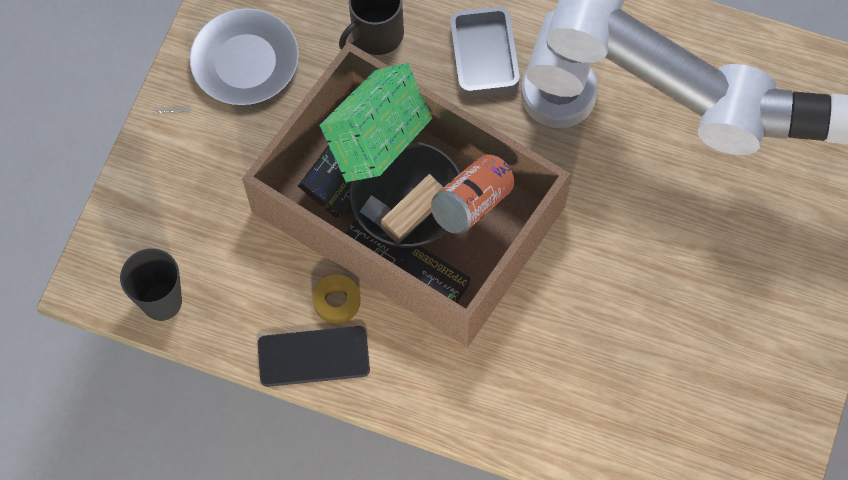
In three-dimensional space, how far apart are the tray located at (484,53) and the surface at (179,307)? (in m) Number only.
0.6
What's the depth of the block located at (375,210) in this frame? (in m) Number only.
2.4
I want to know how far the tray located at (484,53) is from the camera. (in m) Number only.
2.6
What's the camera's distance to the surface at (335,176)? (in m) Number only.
2.4
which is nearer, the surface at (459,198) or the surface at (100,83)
surface at (459,198)
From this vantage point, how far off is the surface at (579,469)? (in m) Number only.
2.3
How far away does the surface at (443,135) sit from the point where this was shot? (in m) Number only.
2.5
